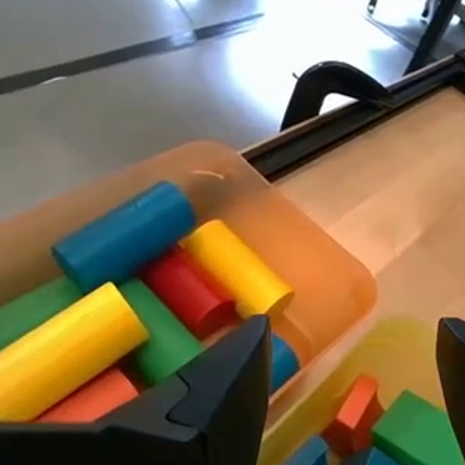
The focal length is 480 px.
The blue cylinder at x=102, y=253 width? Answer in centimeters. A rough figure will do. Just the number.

3

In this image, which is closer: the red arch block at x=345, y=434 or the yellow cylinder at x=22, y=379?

yellow cylinder

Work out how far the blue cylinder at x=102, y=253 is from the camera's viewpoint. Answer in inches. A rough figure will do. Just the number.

8

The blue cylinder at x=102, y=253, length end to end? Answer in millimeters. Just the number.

64

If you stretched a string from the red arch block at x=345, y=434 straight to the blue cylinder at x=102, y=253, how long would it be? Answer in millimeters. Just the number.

135

